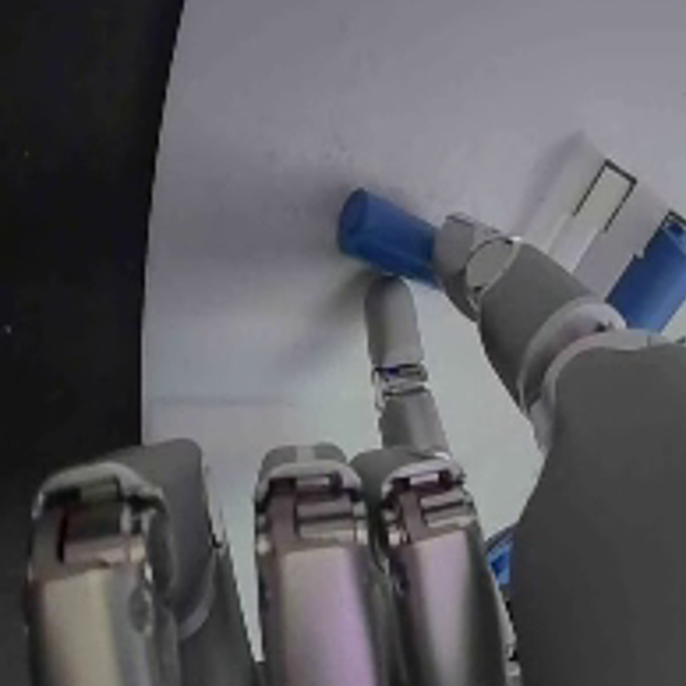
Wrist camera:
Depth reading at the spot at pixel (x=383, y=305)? About 13.8 cm.
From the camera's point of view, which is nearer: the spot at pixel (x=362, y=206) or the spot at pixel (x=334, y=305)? The spot at pixel (x=362, y=206).
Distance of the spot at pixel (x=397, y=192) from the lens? About 12.7 cm.
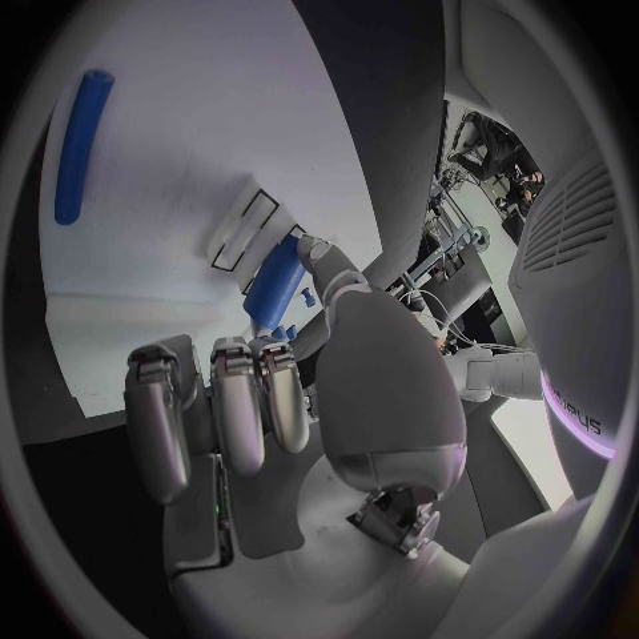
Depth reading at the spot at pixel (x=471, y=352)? About 34.3 cm.
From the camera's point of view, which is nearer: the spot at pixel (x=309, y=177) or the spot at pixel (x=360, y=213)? The spot at pixel (x=309, y=177).
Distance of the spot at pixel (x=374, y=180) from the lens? About 15.1 cm.
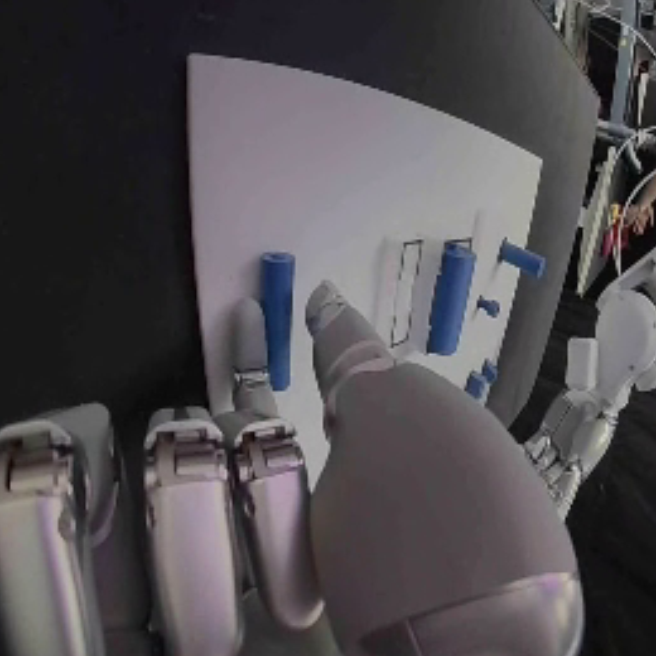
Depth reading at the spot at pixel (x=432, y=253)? About 22.2 cm.
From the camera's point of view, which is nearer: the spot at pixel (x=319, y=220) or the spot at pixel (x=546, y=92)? The spot at pixel (x=319, y=220).
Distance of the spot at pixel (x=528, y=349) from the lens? About 55.1 cm.
